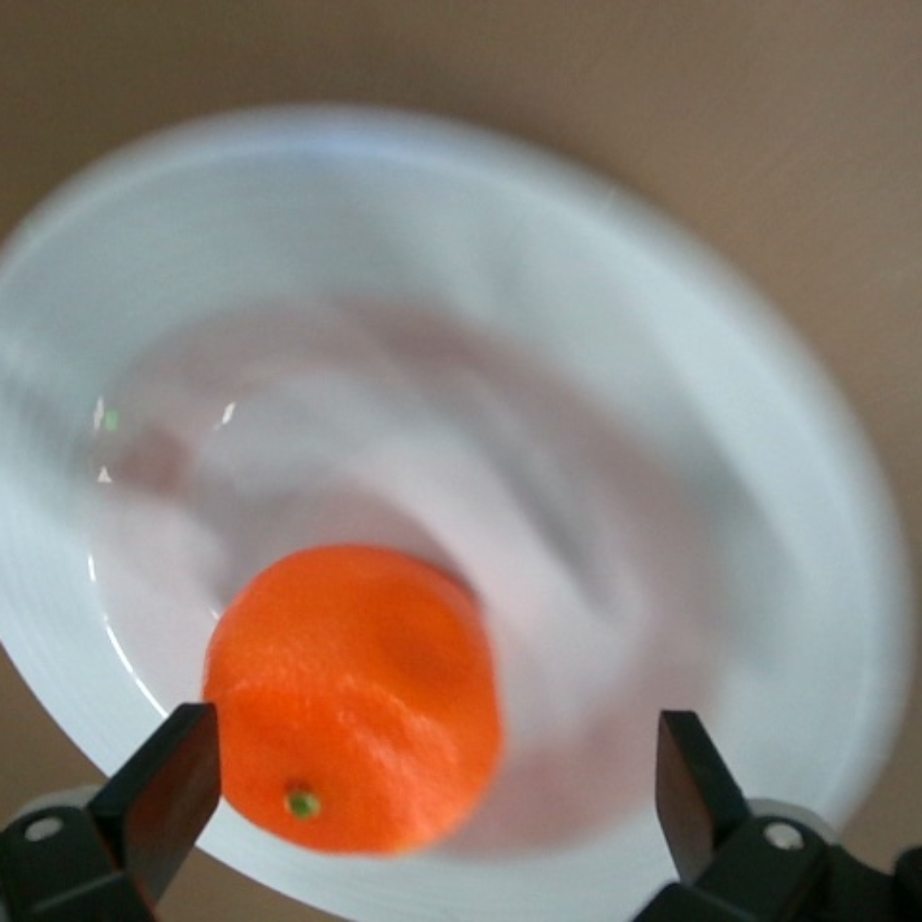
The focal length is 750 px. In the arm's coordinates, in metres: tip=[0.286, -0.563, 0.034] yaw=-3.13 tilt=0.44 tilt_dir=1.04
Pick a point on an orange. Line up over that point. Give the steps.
Orange: pixel (350, 682)
Where the gripper would land: (439, 750)
Error right in the picture ≈ -0.016 m
Error up in the picture ≈ 0.021 m
Picture right, in the arm's axes = (cos(yaw), sin(yaw)) = (cos(-3.13), sin(-3.13)) = (-1.000, -0.012)
Picture up, in the arm's axes = (-sin(yaw), cos(yaw)) = (0.012, -1.000)
Move = error right × picture right + error up × picture up = -0.016 × (-1.000, -0.012) + 0.021 × (0.012, -1.000) = (0.016, -0.021) m
Target = tip + move = (0.286, -0.563) + (0.016, -0.021) = (0.302, -0.584) m
Distance to move = √(0.016² + (-0.021)²) = 0.026 m
Lined up before moving (within 0.02 m)? 0.026 ≥ 0.02, so no
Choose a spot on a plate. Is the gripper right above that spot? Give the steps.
Plate: pixel (281, 331)
Where the gripper would land: (439, 750)
Error right in the picture ≈ -0.042 m
Error up in the picture ≈ 0.083 m
Picture right, in the arm's axes = (cos(yaw), sin(yaw)) = (cos(-3.13), sin(-3.13)) = (-1.000, -0.012)
Picture up, in the arm's axes = (-sin(yaw), cos(yaw)) = (0.012, -1.000)
Move = error right × picture right + error up × picture up = -0.042 × (-1.000, -0.012) + 0.083 × (0.012, -1.000) = (0.043, -0.082) m
Target = tip + move = (0.286, -0.563) + (0.043, -0.082) = (0.329, -0.645) m
Distance to move = √(0.043² + (-0.082)²) = 0.093 m
Lined up (within 0.02 m)? 0.093 ≥ 0.02, so no
